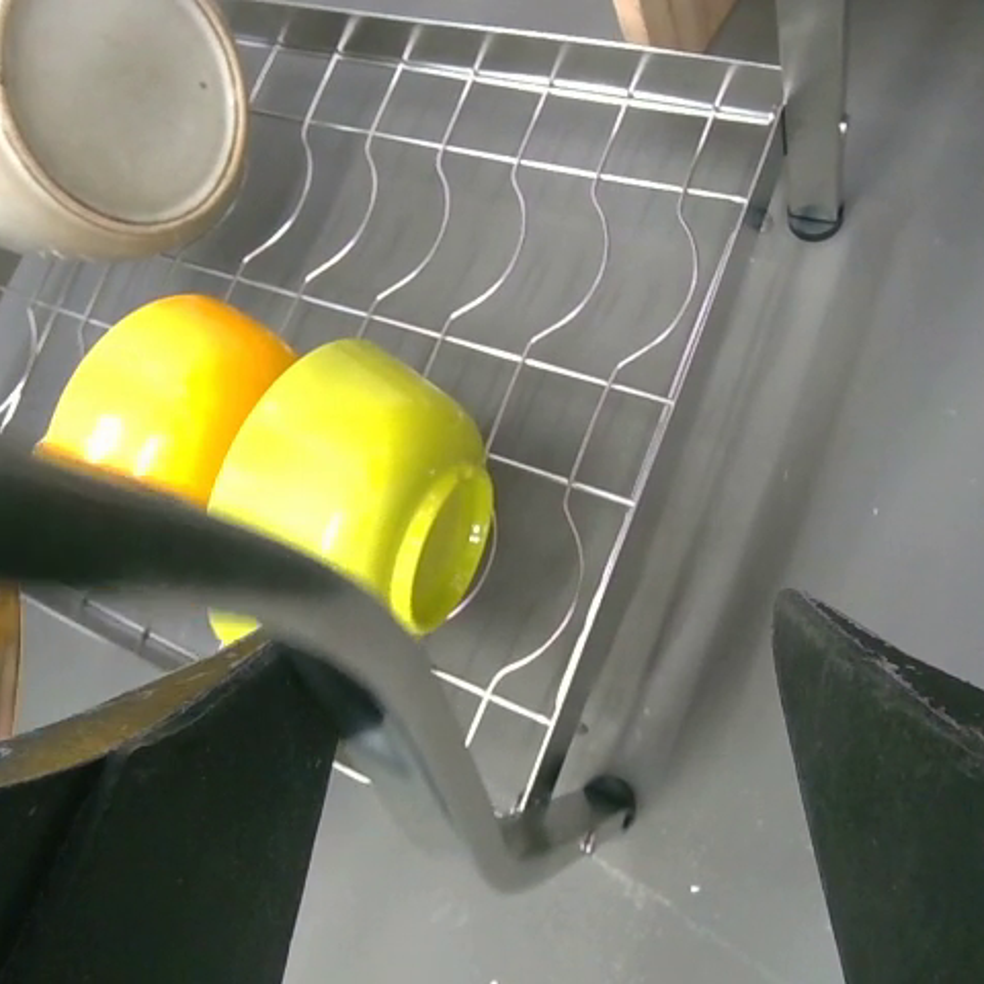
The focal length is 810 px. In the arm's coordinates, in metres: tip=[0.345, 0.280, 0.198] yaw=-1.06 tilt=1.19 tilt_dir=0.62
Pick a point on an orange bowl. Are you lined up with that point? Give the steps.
Orange bowl: at (154, 408)
Going straight down, the gripper lands at: (692, 683)
Error right in the image: about -0.152 m
Error up in the image: about 0.079 m
Image right, in the arm's axes = (cos(yaw), sin(yaw)) = (cos(-1.06), sin(-1.06)) = (0.489, -0.872)
Image up, in the arm's axes = (-sin(yaw), cos(yaw)) = (0.872, 0.489)
Move = error right * image right + error up * image up = -0.152 * (0.489, -0.872) + 0.079 * (0.872, 0.489) = (-0.005, 0.171) m
New position = tip + move = (0.345, 0.280) + (-0.005, 0.171) = (0.340, 0.451) m
Distance to move = sqrt((-0.005)^2 + 0.171^2) = 0.171 m
Lined up (within 0.02 m)? 0.171 >= 0.02, so no
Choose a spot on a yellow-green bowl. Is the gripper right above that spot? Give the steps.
Yellow-green bowl: at (353, 462)
Going straight down, the gripper lands at: (692, 683)
Error right in the image: about -0.078 m
Error up in the image: about 0.054 m
Image right, in the arm's axes = (cos(yaw), sin(yaw)) = (cos(-1.06), sin(-1.06)) = (0.489, -0.872)
Image up, in the arm's axes = (-sin(yaw), cos(yaw)) = (0.872, 0.489)
Move = error right * image right + error up * image up = -0.078 * (0.489, -0.872) + 0.054 * (0.872, 0.489) = (0.009, 0.094) m
New position = tip + move = (0.345, 0.280) + (0.009, 0.094) = (0.354, 0.374) m
Distance to move = sqrt(0.009^2 + 0.094^2) = 0.094 m
Lined up (within 0.02 m)? 0.094 >= 0.02, so no
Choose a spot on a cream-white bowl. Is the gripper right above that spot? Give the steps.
Cream-white bowl: at (89, 117)
Going straight down, the gripper lands at: (692, 683)
Error right in the image: about -0.211 m
Error up in the image: about 0.211 m
Image right, in the arm's axes = (cos(yaw), sin(yaw)) = (cos(-1.06), sin(-1.06)) = (0.489, -0.872)
Image up, in the arm's axes = (-sin(yaw), cos(yaw)) = (0.872, 0.489)
Move = error right * image right + error up * image up = -0.211 * (0.489, -0.872) + 0.211 * (0.872, 0.489) = (0.081, 0.287) m
New position = tip + move = (0.345, 0.280) + (0.081, 0.287) = (0.426, 0.567) m
Distance to move = sqrt(0.081^2 + 0.287^2) = 0.298 m
Lined up (within 0.02 m)? 0.298 >= 0.02, so no
